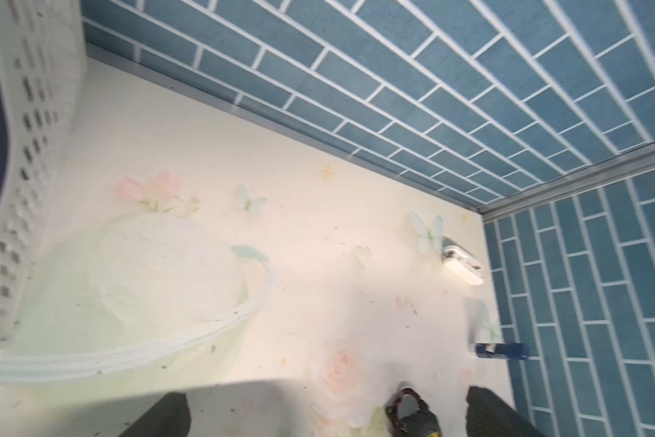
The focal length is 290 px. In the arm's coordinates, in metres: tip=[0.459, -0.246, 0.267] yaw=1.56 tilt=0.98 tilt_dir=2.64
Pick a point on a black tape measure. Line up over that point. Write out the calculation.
Black tape measure: at (415, 434)
Going straight down, the gripper lands at: (179, 361)
Error right in the image ≈ 0.298 m
Error up in the image ≈ -0.093 m
Image right, in the arm's axes = (cos(yaw), sin(yaw)) = (cos(1.56), sin(1.56)) = (0.011, 1.000)
Image up, in the arm's axes = (-sin(yaw), cos(yaw)) = (-1.000, 0.011)
Move = error right × image right + error up × image up = 0.298 × (0.011, 1.000) + (-0.093) × (-1.000, 0.011) = (0.096, 0.297) m
Goal = tip + move = (0.459, -0.246) + (0.096, 0.297) = (0.555, 0.051) m
Distance to move = √(0.096² + 0.297²) = 0.312 m
Lined up to begin with (within 0.02 m)? 0.312 ≥ 0.02, so no
